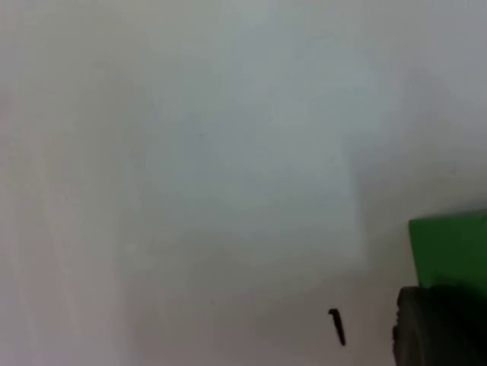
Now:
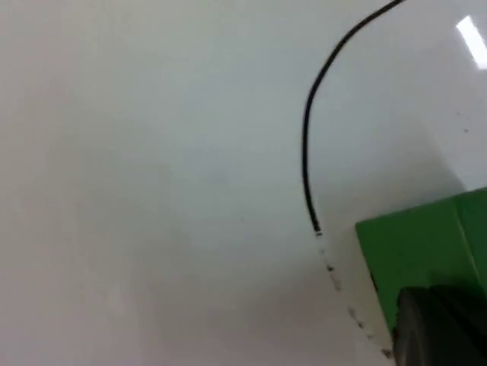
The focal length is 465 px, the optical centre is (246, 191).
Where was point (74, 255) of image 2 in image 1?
[414, 193]
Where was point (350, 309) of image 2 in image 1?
out of view
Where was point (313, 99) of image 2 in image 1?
out of view
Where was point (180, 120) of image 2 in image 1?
out of view
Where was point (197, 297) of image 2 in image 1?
out of view
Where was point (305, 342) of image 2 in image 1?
out of view
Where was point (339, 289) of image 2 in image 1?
out of view
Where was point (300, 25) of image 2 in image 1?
out of view
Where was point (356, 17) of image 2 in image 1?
out of view
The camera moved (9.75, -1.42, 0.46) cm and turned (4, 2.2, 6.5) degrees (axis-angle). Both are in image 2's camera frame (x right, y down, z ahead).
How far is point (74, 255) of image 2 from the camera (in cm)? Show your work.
In image 1: (414, 193)
Lens distortion: small
Corrected for the turn = (414, 193) rotated by (-4, -2.2, -6.5) degrees = (395, 207)
Shift in x = 395 - 74 = 321 px
Pixels from centre = 395 - 246 = 149 px
Depth = (focal length * move right - pixels from centre * move ahead) / shift = (465 * 9.75 - 149 * 0.46) / 321 = (4533.75 - 68.54) / 321 = 4465.21 / 321 = 13.9 cm
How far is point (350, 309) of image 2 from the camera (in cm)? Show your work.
In image 1: out of view, so can't triangulate
Depth by eye: about 15.8 cm
